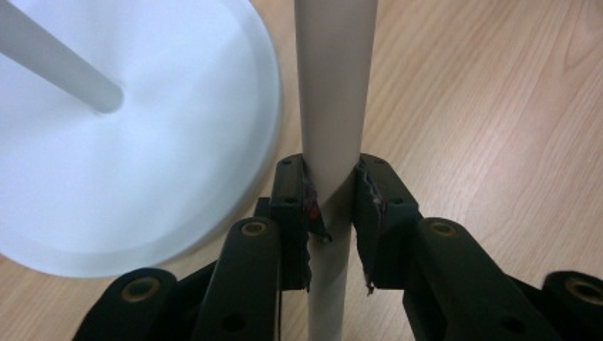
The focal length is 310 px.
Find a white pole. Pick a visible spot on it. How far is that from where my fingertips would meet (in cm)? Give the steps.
Where the fingertips would meet: pixel (329, 176), depth ≈ 11.2 cm
White pole: pixel (30, 46), depth ≈ 12.9 cm
Forward = object depth − fingertip depth = 12.9 − 11.2 = 1.7 cm
Right of the fingertips ≈ -12.4 cm
Down from the fingertips ≈ -5.5 cm
Distance = √(forward² + right² + down²) = √(1.7² + (-12.4)² + (-5.5)²) = 13.7 cm
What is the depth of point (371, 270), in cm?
8.3
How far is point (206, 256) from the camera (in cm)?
17.7
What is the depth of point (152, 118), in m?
0.184
